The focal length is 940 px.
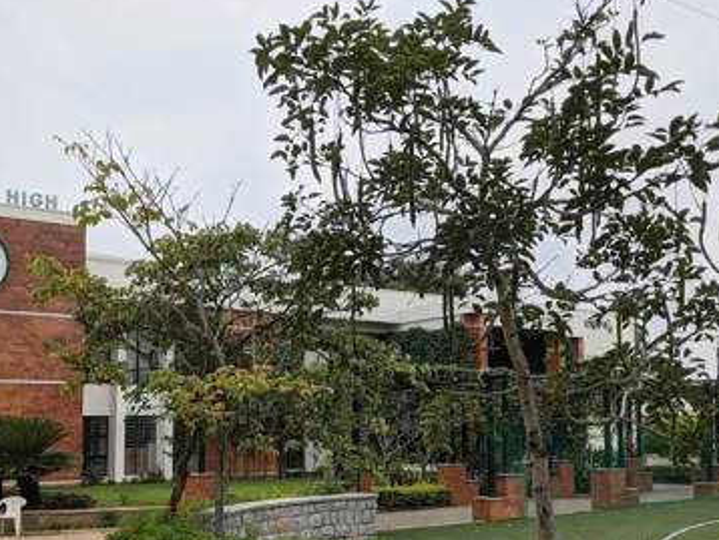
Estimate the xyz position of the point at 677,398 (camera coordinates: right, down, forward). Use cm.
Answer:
(180, 73, 532)

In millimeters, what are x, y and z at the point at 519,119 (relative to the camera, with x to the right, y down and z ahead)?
(906, -851, 5448)

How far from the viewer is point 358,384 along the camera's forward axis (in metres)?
10.6

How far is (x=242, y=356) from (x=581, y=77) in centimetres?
660

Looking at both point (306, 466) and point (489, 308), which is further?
point (306, 466)

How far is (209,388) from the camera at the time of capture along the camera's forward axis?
898 cm

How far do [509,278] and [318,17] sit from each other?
1.70 meters

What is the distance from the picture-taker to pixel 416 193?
5.42 meters

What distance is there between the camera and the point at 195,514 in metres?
11.8

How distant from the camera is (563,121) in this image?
5.03 meters

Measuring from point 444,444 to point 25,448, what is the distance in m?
15.0

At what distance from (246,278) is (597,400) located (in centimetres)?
524

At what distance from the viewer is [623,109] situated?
4.97 m

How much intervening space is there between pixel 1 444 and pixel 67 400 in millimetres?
10161

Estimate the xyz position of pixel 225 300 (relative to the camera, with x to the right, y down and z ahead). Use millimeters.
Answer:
(-1570, 356, 10952)

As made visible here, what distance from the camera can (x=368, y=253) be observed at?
5.16m

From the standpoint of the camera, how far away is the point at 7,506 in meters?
18.0

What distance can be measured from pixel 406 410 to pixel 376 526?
7.53 feet

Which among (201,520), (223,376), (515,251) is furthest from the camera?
(201,520)

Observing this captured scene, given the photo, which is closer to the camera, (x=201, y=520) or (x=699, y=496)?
(x=201, y=520)

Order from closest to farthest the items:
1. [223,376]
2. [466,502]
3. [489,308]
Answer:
1. [489,308]
2. [223,376]
3. [466,502]

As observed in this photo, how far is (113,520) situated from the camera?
63.8ft

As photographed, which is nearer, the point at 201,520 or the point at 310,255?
the point at 310,255
